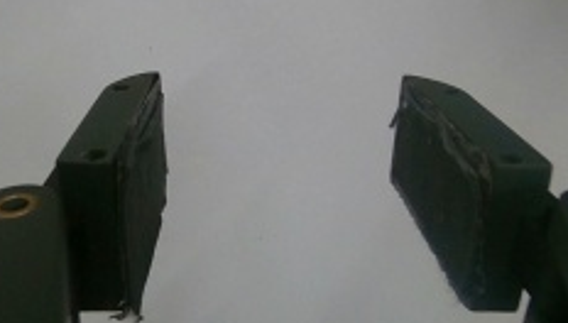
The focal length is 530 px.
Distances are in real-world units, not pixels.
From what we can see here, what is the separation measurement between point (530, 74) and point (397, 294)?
0.143 meters

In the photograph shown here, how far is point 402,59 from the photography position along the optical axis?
24.7cm

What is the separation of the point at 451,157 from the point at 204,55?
5.62 inches

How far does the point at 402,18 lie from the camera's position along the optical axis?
259mm

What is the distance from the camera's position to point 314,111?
8.60 inches

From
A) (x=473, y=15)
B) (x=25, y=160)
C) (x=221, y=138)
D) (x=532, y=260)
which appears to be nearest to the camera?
(x=532, y=260)

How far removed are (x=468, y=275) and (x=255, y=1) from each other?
0.177m

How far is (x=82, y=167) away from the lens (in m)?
0.076

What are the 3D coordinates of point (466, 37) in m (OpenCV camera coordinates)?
(0.091, -0.062, 0.268)

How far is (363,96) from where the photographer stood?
230 mm

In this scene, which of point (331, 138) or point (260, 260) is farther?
point (331, 138)

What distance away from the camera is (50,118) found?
0.181 m

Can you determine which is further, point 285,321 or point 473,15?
point 473,15

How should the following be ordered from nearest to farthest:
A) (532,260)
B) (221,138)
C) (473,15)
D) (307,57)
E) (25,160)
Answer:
(532,260), (25,160), (221,138), (307,57), (473,15)

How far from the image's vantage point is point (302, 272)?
188 mm

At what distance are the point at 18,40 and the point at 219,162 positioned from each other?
88 millimetres

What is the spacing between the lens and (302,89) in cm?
22.1

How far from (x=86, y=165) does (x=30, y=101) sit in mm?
123

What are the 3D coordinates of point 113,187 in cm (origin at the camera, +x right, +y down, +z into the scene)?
(-2.5, 0.4, 7.7)

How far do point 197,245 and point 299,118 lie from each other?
0.068 metres

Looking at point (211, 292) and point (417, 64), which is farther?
point (417, 64)

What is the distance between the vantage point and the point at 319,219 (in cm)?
19.9

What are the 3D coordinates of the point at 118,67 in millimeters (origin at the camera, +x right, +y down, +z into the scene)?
(-63, -36, 198)
